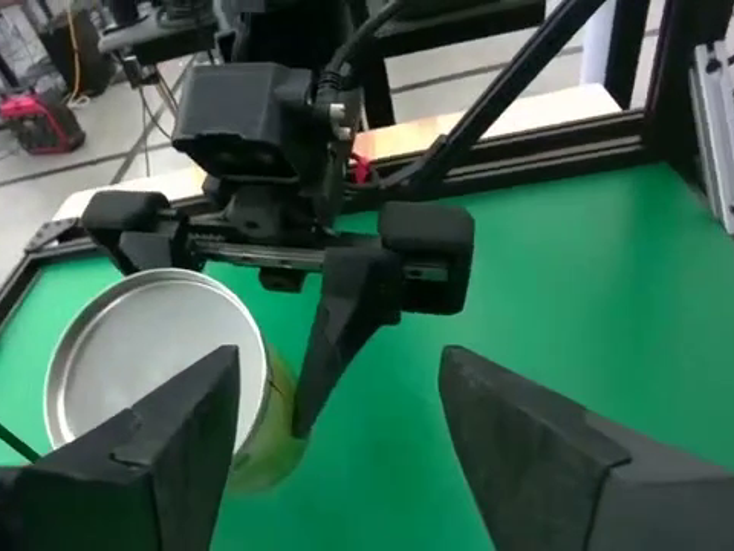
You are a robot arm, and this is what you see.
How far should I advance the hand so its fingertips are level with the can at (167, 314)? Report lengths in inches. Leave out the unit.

2.8

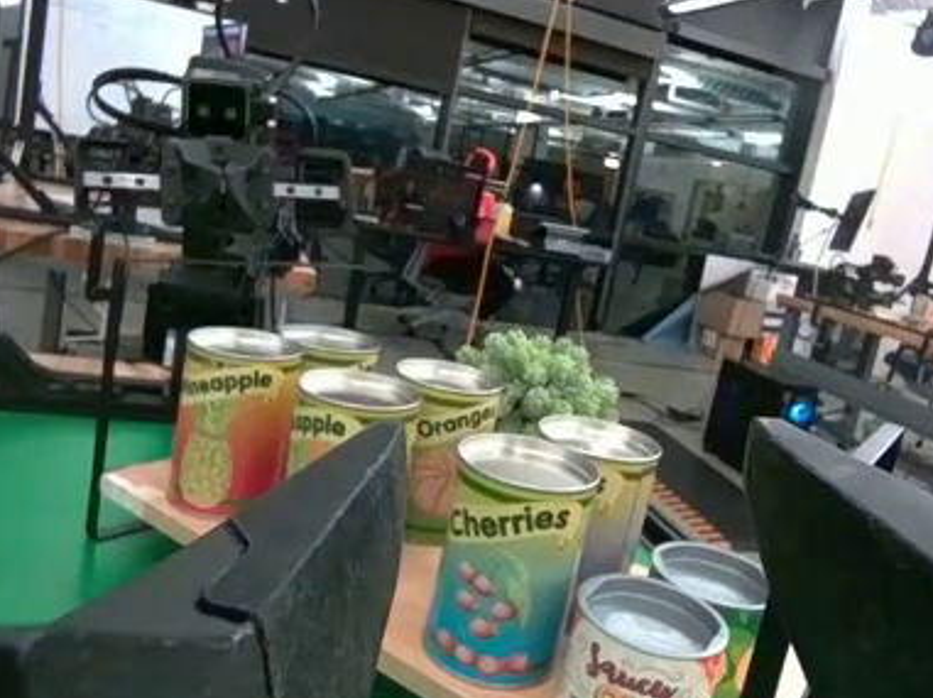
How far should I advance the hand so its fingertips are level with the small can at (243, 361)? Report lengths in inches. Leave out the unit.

12.3

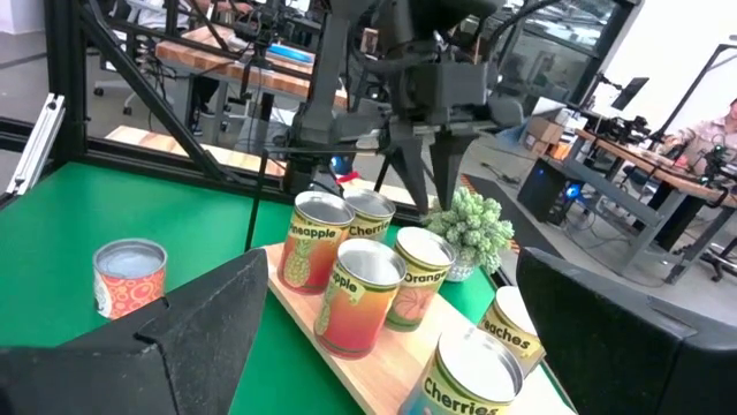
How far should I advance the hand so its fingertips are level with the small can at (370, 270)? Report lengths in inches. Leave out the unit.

8.0

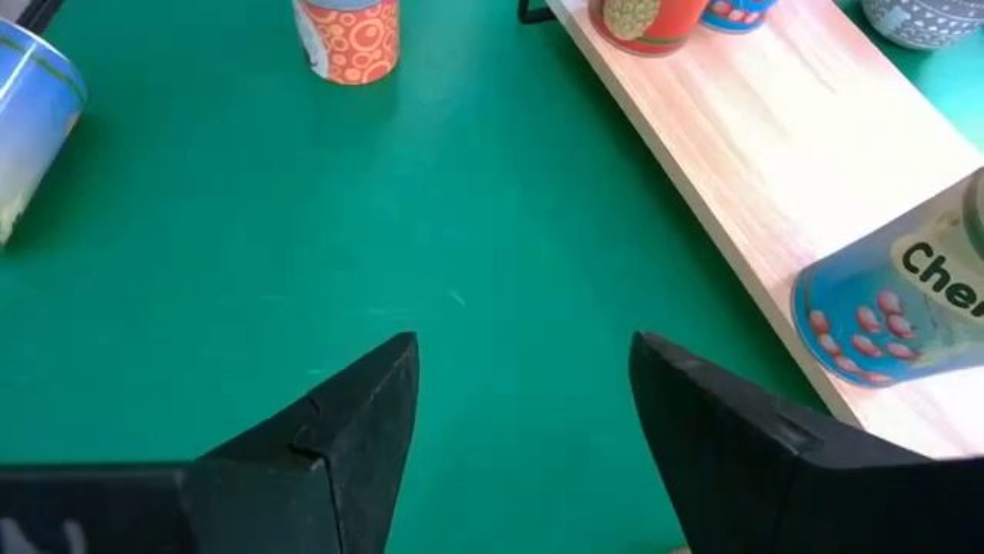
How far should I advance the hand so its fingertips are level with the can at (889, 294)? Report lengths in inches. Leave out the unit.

3.4

